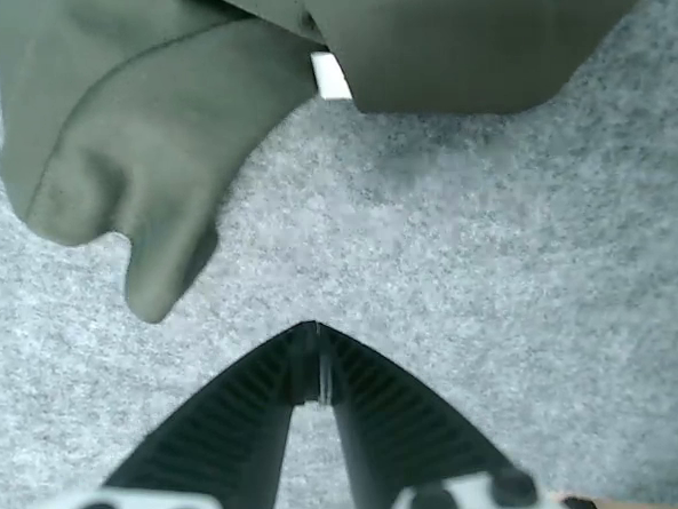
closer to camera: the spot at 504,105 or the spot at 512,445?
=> The spot at 504,105
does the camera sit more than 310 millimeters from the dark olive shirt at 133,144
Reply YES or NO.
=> NO
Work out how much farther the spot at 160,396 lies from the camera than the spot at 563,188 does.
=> 33 millimeters
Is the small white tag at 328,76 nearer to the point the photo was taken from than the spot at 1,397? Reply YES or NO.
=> YES
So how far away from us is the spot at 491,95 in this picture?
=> 142 millimeters
